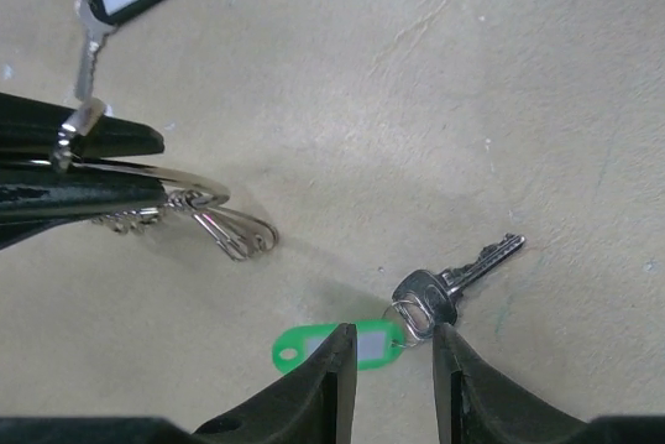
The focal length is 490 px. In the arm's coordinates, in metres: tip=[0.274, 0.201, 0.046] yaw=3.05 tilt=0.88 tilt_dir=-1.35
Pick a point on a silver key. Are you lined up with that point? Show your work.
Silver key: pixel (427, 296)
Spot straight below the gripper: (427, 316)
Error right in the image ≈ 0.000 m
Error up in the image ≈ 0.008 m
Image right, in the arm's axes = (cos(yaw), sin(yaw)) = (cos(3.05), sin(3.05)) = (-0.996, 0.091)
Image up, in the arm's axes = (-sin(yaw), cos(yaw)) = (-0.091, -0.996)
Move = error right × image right + error up × image up = 0.000 × (-0.996, 0.091) + 0.008 × (-0.091, -0.996) = (-0.001, -0.008) m
Goal = tip + move = (0.274, 0.201) + (-0.001, -0.008) = (0.273, 0.193) m
Distance to move = √((-0.001)² + (-0.008)²) = 0.008 m
Lined up (within 0.02 m)? 0.008 < 0.02, so yes
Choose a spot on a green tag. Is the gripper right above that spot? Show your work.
Green tag: pixel (380, 337)
Spot straight below the gripper: (427, 316)
Error right in the image ≈ -0.016 m
Error up in the image ≈ -0.008 m
Image right, in the arm's axes = (cos(yaw), sin(yaw)) = (cos(3.05), sin(3.05)) = (-0.996, 0.091)
Image up, in the arm's axes = (-sin(yaw), cos(yaw)) = (-0.091, -0.996)
Move = error right × image right + error up × image up = -0.016 × (-0.996, 0.091) + (-0.008) × (-0.091, -0.996) = (0.017, 0.007) m
Goal = tip + move = (0.274, 0.201) + (0.017, 0.007) = (0.291, 0.208) m
Distance to move = √(0.017² + 0.007²) = 0.018 m
Lined up (within 0.02 m)? 0.018 < 0.02, so yes
